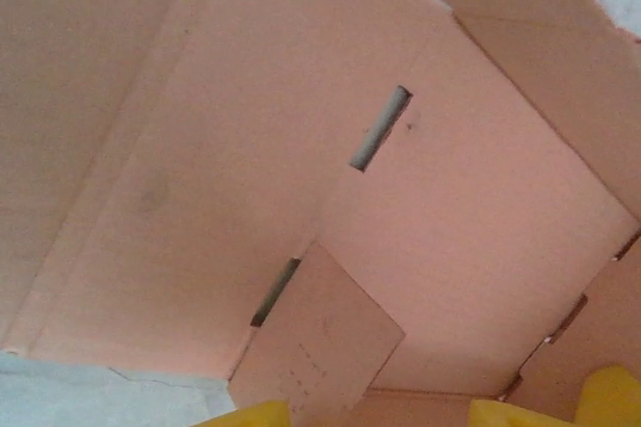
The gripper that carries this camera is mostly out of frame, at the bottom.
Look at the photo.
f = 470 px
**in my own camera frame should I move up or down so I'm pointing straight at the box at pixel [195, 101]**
Up

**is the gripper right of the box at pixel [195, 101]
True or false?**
True

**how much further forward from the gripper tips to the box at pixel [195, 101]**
Roughly 1.6 cm

